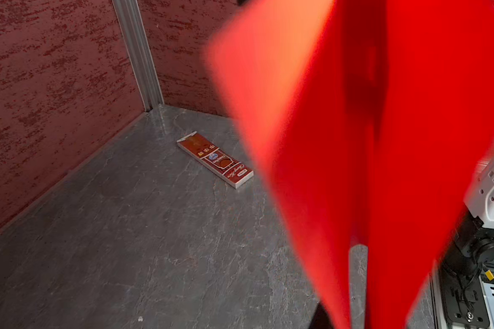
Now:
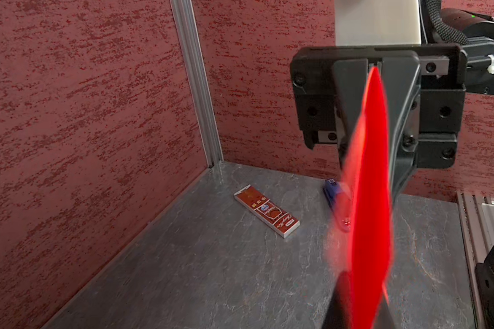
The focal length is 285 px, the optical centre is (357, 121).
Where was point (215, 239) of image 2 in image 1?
[154, 190]
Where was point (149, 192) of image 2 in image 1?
[68, 136]
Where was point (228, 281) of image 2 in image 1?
[169, 234]
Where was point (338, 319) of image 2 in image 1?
on the gripper
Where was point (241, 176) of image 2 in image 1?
[185, 122]
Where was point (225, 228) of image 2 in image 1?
[166, 178]
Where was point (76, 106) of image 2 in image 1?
out of view
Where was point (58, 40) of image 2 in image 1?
out of view
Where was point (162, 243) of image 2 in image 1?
[87, 194]
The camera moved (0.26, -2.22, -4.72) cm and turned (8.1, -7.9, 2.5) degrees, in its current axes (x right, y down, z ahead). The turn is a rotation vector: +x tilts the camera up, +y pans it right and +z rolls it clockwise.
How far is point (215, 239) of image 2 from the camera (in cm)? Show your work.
Same point in image 1: (154, 190)
Lens distortion: small, but non-square pixels can throw off triangulation
Depth by eye ≈ 63.0 cm
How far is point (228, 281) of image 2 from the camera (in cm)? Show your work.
Same point in image 1: (169, 234)
Lens distortion: small, but non-square pixels can throw off triangulation
Depth by eye ≈ 54.9 cm
